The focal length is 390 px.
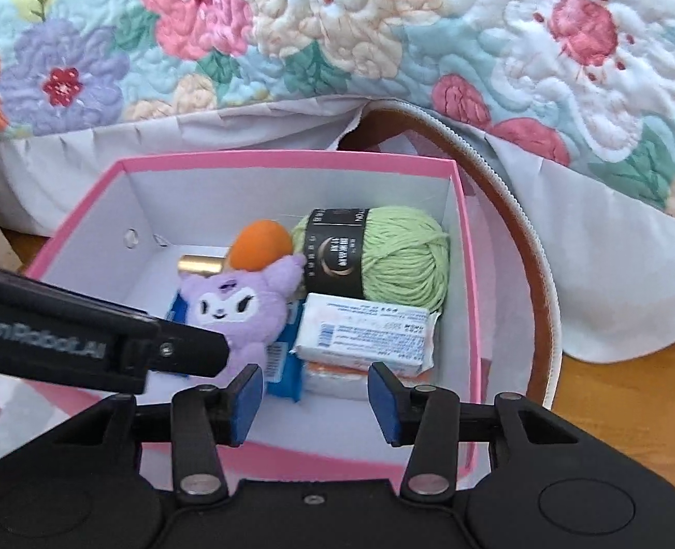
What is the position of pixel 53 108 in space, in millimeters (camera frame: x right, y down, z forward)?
(-306, -184, 308)

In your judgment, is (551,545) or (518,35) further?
(518,35)

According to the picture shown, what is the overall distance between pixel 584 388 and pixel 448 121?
0.237m

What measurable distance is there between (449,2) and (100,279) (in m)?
0.320

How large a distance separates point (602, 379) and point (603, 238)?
0.141 meters

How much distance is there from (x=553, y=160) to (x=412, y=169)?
10.1 centimetres

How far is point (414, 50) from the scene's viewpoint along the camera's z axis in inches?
8.53

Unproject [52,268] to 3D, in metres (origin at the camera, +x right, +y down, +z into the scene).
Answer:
(-0.204, -0.006, 0.224)

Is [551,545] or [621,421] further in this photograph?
[621,421]

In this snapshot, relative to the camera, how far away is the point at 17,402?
251 mm

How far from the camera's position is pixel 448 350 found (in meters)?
0.220

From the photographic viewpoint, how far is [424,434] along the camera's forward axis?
7.3cm

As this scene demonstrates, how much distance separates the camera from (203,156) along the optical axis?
27.9 cm

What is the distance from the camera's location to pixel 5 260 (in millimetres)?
335

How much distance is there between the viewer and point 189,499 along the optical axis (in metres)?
0.051

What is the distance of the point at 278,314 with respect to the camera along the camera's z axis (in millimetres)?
245

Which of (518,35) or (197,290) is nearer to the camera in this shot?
(518,35)
